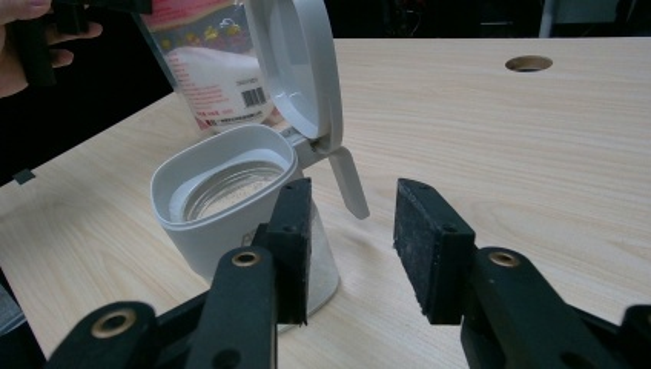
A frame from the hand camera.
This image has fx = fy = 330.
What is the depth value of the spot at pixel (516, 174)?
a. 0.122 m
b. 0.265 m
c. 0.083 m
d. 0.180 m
b.
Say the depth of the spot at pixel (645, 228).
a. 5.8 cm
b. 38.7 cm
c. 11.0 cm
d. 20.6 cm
d.
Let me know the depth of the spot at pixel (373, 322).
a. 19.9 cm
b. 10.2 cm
a.
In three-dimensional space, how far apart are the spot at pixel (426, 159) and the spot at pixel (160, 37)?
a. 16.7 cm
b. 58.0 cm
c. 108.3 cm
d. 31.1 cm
d.
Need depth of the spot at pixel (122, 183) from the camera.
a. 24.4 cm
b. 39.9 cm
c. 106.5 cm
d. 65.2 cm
b.
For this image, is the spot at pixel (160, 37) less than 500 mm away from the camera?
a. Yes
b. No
a.
